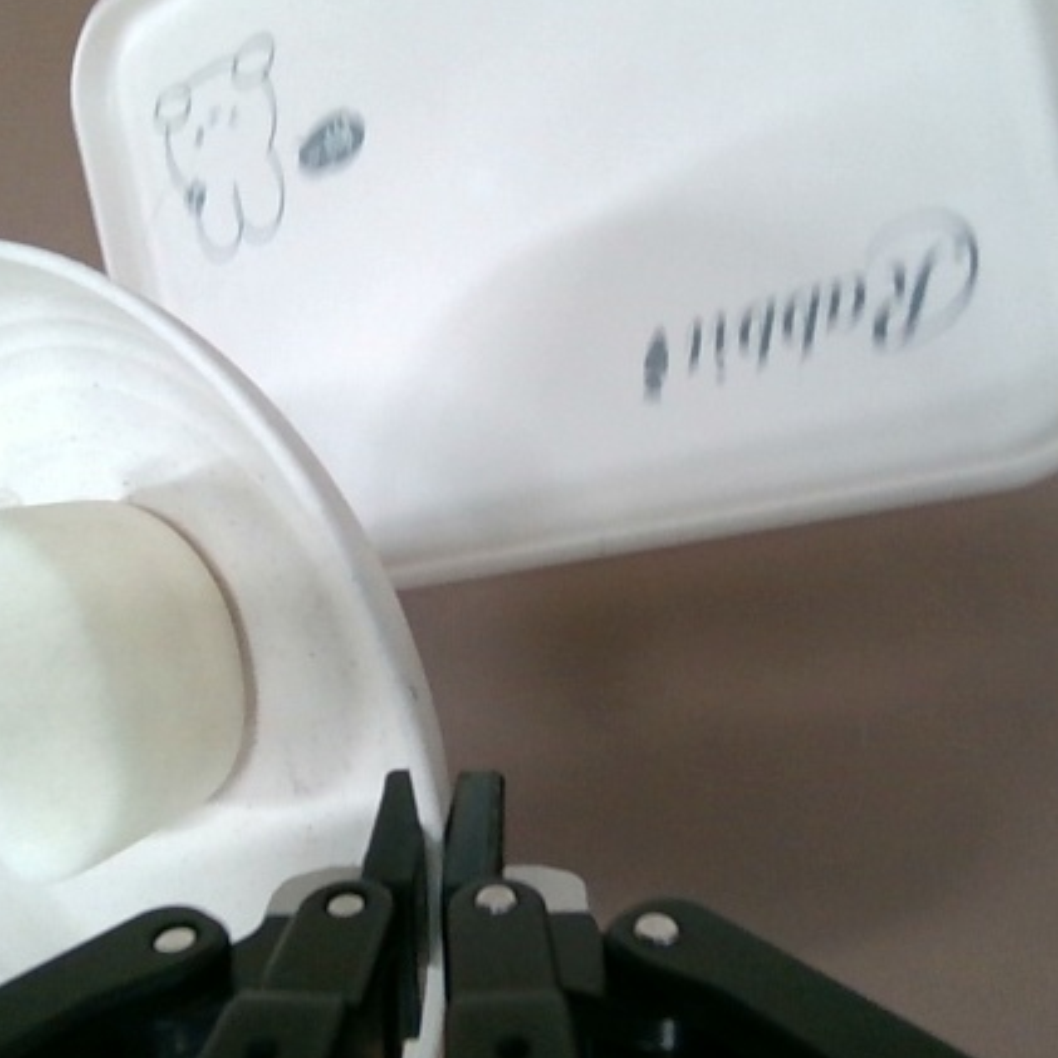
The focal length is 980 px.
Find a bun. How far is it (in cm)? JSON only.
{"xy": [79, 679], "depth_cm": 14.9}
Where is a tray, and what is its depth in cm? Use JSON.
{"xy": [629, 192], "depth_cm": 25.9}
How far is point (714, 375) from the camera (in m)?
0.253
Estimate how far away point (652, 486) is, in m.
0.265
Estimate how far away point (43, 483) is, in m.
0.192
